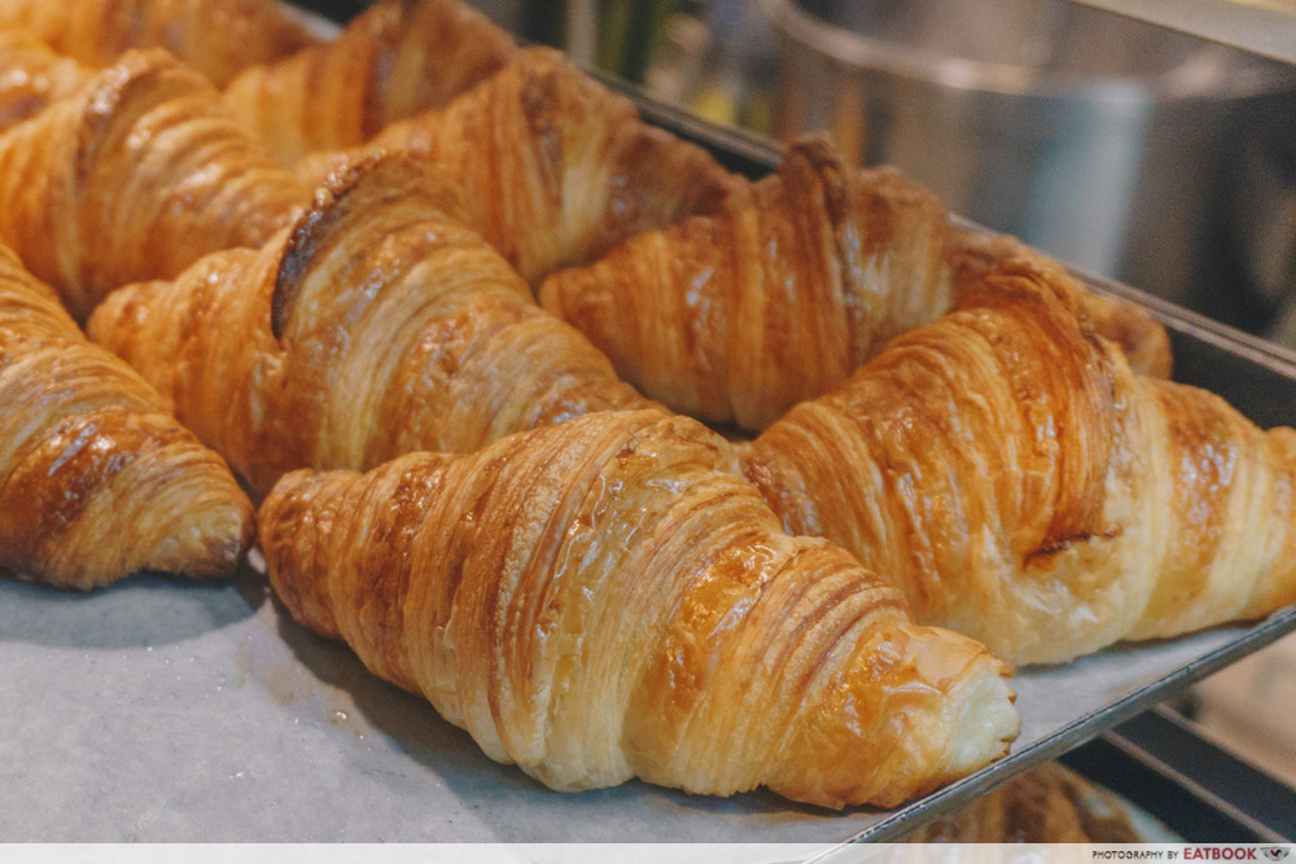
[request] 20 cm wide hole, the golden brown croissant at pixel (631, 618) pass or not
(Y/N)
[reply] Y.
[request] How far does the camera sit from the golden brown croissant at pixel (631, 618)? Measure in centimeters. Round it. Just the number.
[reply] 35
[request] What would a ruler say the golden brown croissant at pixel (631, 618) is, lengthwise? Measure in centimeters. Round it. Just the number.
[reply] 15
